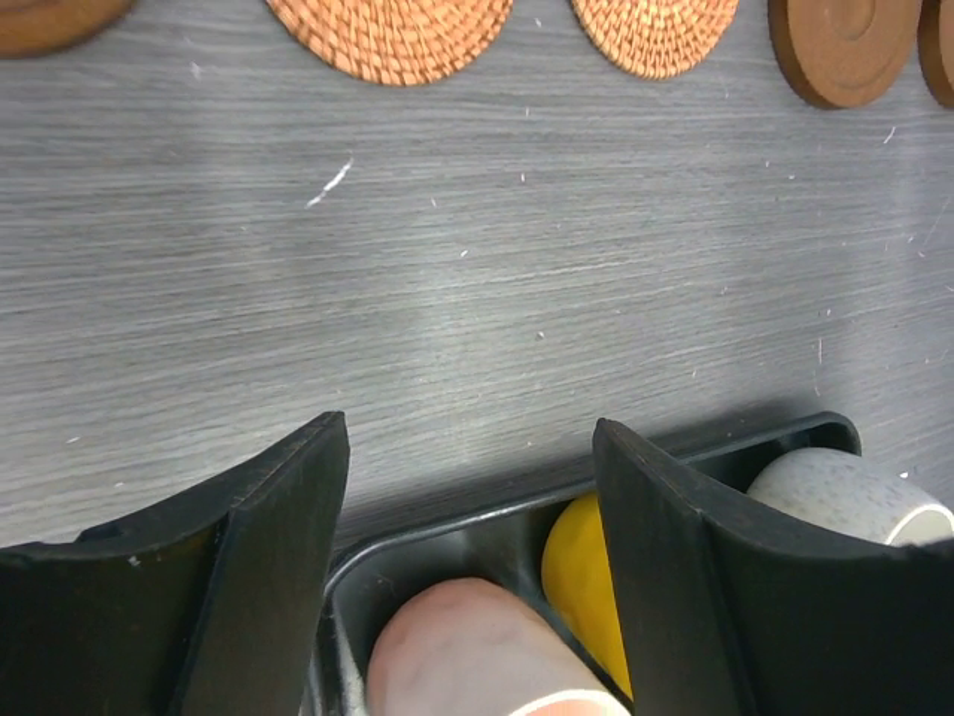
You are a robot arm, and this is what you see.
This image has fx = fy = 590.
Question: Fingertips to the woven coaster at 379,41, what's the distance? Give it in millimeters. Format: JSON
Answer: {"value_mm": 152}

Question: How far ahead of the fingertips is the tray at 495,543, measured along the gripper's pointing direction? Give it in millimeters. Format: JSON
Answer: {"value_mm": 29}

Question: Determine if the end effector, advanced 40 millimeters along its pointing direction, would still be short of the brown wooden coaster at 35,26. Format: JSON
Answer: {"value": true}

